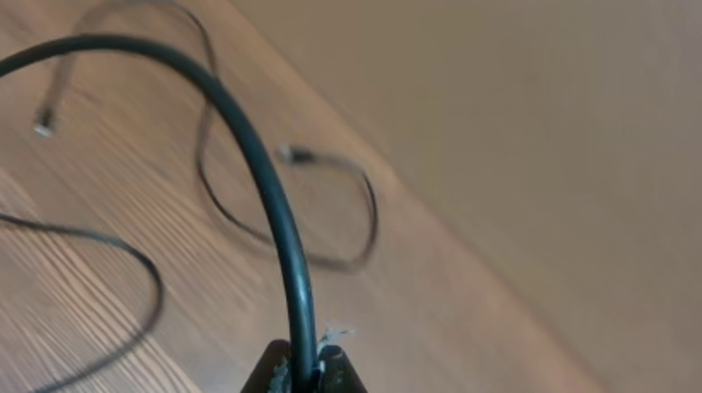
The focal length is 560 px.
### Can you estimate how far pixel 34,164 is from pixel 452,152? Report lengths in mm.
About 449 millimetres.

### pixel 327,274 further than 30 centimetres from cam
Yes.

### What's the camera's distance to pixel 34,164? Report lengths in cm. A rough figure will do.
About 49 centimetres.

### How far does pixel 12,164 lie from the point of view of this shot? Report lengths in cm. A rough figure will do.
About 48 centimetres.

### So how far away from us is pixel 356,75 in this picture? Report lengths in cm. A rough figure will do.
About 68 centimetres.

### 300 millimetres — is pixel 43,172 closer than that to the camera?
No.

